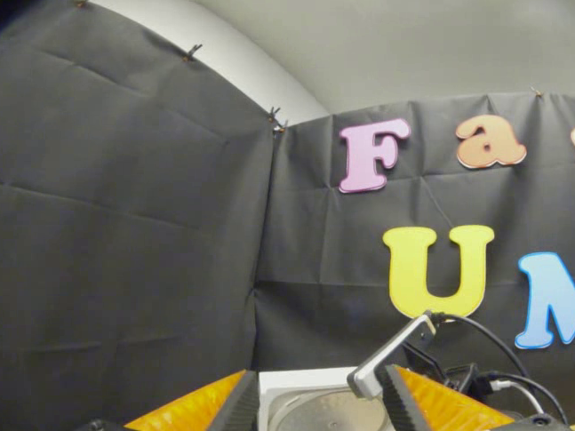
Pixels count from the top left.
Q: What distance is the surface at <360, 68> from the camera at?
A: About 233.1 centimetres from the camera.
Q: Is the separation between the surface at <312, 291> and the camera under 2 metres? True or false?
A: True
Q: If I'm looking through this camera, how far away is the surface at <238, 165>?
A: 113.9 centimetres from the camera.
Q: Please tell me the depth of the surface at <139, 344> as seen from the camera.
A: Looks like 63.3 centimetres.
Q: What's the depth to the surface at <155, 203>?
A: 80.1 centimetres, roughly.
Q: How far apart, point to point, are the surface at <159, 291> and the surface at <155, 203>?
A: Straight line: 29.6 centimetres.
